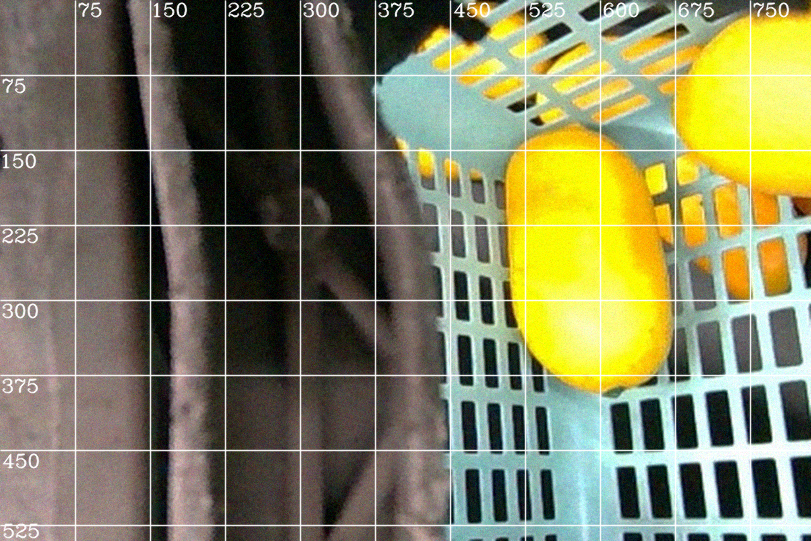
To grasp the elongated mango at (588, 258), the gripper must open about 0.058 m.
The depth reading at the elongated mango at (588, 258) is 0.296 m.
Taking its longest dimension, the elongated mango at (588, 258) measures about 0.107 m.
